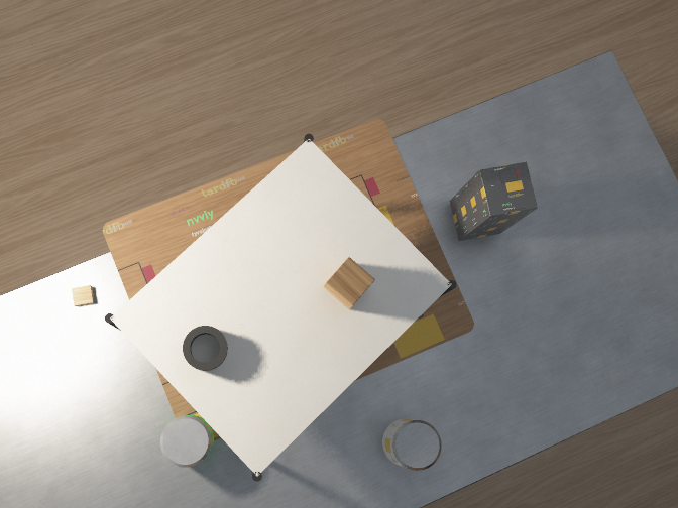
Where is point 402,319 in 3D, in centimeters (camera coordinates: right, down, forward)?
(7.1, 7.3, 97.9)

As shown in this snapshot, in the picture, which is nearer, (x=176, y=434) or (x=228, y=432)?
(x=228, y=432)

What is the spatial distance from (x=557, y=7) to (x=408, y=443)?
64.96 inches

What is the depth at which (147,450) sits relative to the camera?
136.7 cm

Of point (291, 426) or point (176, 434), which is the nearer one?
point (291, 426)

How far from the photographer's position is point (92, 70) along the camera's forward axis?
234.1 cm

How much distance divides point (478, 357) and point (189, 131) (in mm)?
1204

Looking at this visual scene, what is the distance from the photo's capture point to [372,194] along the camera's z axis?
1.475 metres

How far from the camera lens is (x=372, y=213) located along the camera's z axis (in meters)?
0.997

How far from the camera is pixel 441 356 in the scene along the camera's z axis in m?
1.441

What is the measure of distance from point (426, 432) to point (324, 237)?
17.93 inches

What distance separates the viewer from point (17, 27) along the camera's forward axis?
2.340 m

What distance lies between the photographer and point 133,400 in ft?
4.521

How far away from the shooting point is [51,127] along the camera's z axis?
2.302 m

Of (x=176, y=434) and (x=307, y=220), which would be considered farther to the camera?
(x=176, y=434)

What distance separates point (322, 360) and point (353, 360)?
0.035 metres

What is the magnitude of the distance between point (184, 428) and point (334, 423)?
0.258m

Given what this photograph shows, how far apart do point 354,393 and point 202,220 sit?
14.95 inches

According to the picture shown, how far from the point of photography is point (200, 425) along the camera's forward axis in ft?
4.177

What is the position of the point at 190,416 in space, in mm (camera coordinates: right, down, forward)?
(-219, 240, 1277)

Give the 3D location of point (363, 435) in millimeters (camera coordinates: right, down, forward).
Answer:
(40, 294, 1406)
